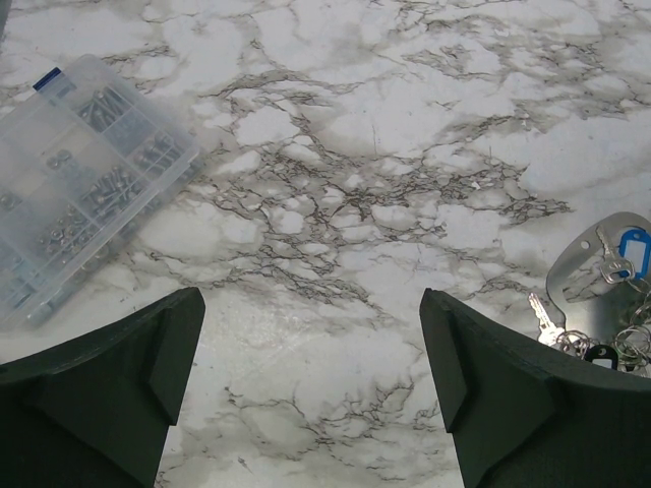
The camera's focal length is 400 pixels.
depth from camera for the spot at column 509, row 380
3.2in
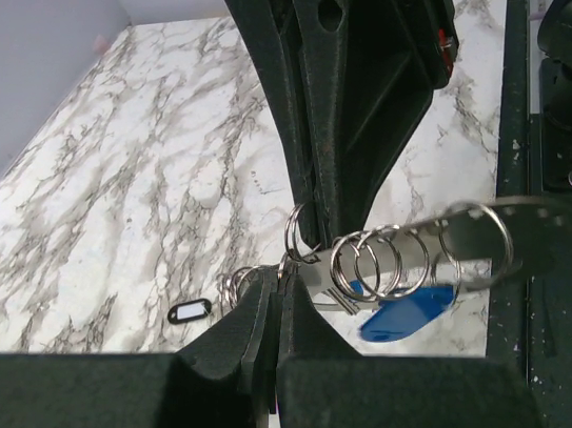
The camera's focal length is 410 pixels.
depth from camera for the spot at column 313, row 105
5.5in
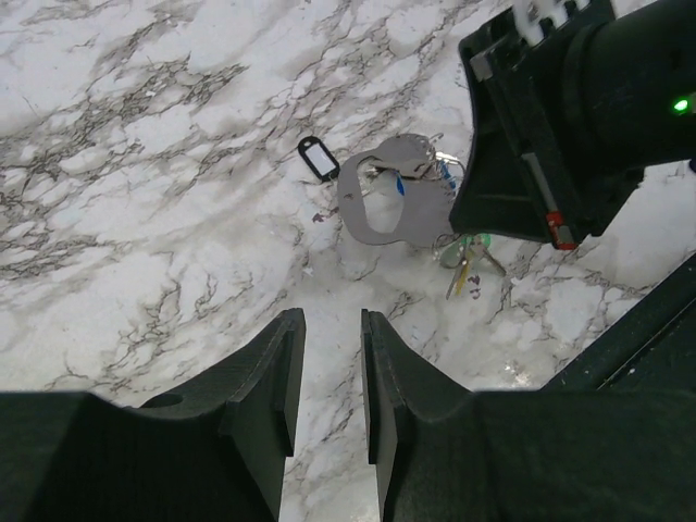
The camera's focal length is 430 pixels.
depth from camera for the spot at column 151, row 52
15.7in
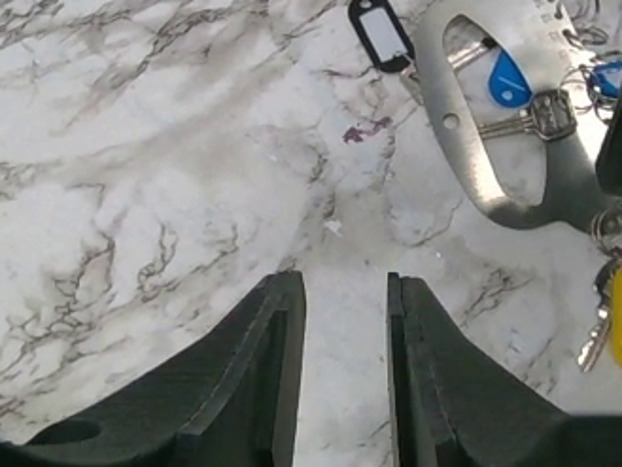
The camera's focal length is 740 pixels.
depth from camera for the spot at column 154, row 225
13.6in
